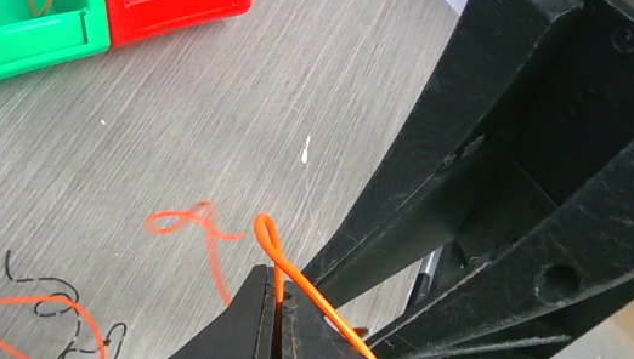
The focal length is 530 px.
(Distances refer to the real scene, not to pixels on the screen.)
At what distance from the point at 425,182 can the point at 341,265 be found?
3.3 cm

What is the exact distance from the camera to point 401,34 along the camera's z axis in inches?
21.88

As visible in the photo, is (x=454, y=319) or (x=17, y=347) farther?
(x=17, y=347)

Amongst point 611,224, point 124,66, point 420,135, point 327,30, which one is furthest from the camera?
point 327,30

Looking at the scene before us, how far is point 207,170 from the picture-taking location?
1.276 feet

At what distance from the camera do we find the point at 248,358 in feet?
0.262

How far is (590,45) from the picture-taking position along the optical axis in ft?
0.393

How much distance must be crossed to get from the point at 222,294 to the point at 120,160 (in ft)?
0.385

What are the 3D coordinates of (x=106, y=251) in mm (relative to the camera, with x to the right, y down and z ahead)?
(-138, 47, 332)

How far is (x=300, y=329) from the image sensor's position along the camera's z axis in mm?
95

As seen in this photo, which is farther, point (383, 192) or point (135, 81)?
point (135, 81)

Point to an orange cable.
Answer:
(266, 233)

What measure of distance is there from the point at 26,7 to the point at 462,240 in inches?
12.59

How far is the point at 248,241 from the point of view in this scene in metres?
0.393

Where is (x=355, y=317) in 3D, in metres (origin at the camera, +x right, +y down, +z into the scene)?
(0.031, 0.114, 0.429)

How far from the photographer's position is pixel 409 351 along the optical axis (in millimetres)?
133

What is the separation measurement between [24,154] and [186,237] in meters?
0.116

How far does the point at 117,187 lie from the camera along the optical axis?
1.142 feet
